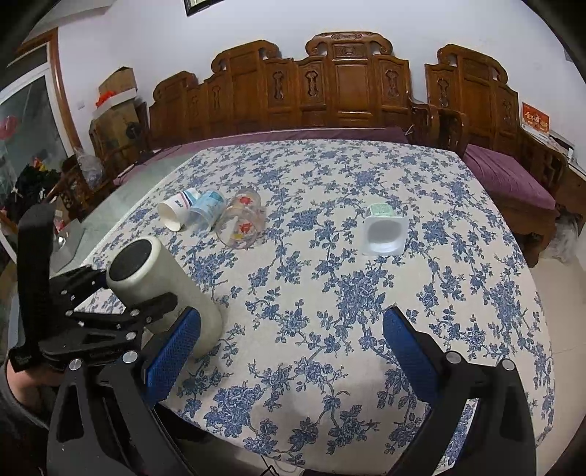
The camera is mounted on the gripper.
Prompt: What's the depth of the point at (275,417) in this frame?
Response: 174 millimetres

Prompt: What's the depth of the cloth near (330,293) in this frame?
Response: 275 millimetres

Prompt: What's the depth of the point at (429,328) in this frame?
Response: 213 millimetres

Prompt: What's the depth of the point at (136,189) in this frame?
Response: 707 millimetres

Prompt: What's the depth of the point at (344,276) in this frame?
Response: 290 millimetres

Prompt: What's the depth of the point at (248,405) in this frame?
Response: 186 millimetres

